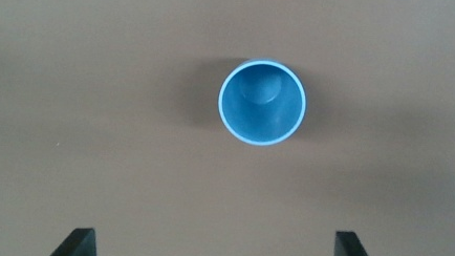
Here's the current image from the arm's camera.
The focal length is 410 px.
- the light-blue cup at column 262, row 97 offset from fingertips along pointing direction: 12 inches
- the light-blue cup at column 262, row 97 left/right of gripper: right
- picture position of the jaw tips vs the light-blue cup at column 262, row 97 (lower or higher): lower
